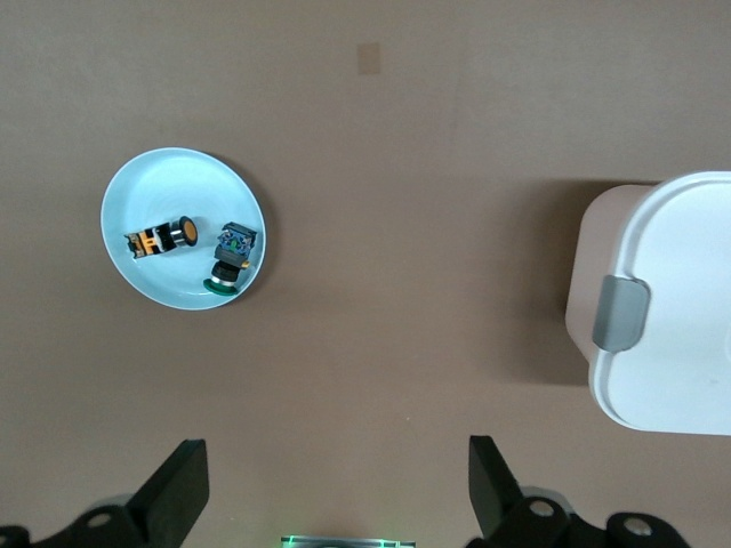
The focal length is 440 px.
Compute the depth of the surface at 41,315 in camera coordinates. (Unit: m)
0.55m

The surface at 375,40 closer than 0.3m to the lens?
No

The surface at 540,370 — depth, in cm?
56cm

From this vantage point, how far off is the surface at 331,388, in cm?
57cm

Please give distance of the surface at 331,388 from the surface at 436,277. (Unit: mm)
198mm

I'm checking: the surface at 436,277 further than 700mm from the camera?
No

